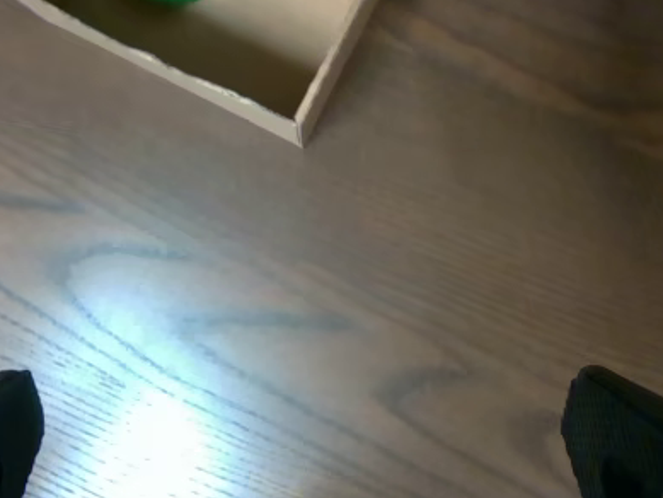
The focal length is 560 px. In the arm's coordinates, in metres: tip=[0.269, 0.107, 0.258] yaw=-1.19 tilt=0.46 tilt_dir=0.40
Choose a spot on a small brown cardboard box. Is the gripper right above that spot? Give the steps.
Small brown cardboard box: at (253, 46)
Going straight down, the gripper lands at: (305, 273)
Error right in the picture ≈ -0.035 m
Error up in the picture ≈ 0.149 m
Picture right, in the arm's axes = (cos(yaw), sin(yaw)) = (cos(-1.19), sin(-1.19)) = (0.372, -0.928)
Picture up, in the arm's axes = (-sin(yaw), cos(yaw)) = (0.928, 0.372)
Move = error right × picture right + error up × picture up = -0.035 × (0.372, -0.928) + 0.149 × (0.928, 0.372) = (0.125, 0.088) m
Target = tip + move = (0.269, 0.107) + (0.125, 0.088) = (0.394, 0.195) m
Length of the move = √(0.125² + 0.088²) = 0.153 m
Lined up (within 0.02 m)? 0.153 ≥ 0.02, so no
